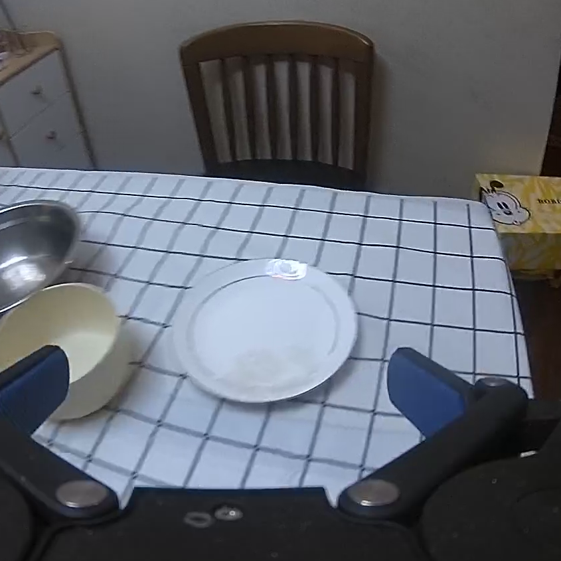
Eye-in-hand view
Operator: If every pixel's x were replaced by width minus x, which side would the cream bowl near <92, 334> land on, left or right?
Options: right | left
Robot: right
Operator: Dragging the cream bowl near <92, 334> to the right in the image: away from the centre or toward the centre?
Options: away from the centre | toward the centre
Robot: toward the centre
